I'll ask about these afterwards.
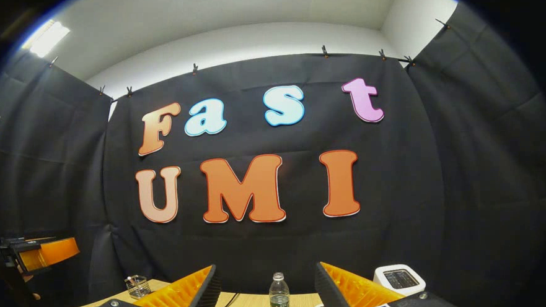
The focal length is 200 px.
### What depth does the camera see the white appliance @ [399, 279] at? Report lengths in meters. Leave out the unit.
0.349

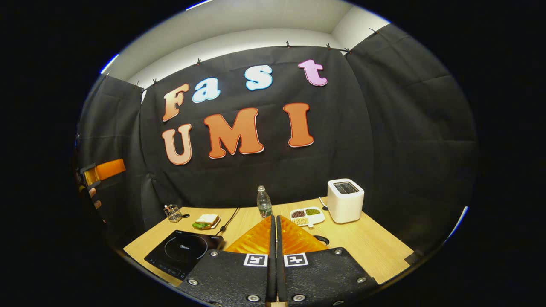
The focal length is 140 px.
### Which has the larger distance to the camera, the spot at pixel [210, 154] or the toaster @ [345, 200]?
spot at pixel [210, 154]

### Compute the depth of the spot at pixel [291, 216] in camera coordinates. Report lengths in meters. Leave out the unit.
0.562

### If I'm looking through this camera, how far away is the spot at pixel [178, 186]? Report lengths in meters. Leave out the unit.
0.788

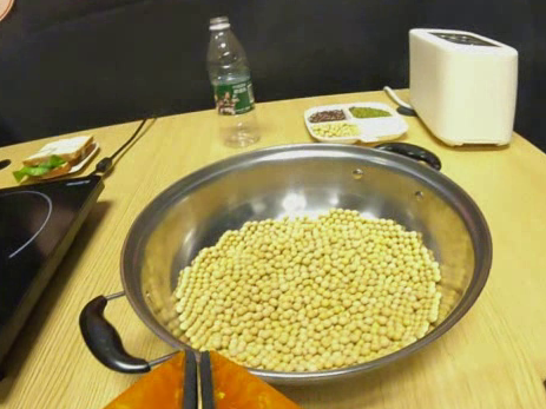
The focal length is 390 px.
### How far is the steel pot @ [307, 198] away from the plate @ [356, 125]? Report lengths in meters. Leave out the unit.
0.248

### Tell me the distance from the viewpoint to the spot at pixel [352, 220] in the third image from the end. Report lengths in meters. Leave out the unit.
0.686

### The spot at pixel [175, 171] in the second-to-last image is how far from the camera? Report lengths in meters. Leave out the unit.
0.777

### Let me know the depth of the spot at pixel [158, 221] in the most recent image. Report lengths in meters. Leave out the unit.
0.286

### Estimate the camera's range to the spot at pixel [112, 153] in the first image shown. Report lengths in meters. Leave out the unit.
0.892

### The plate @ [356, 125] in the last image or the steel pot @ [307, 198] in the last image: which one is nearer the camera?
steel pot

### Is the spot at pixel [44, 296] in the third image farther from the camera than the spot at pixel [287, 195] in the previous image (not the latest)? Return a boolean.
False

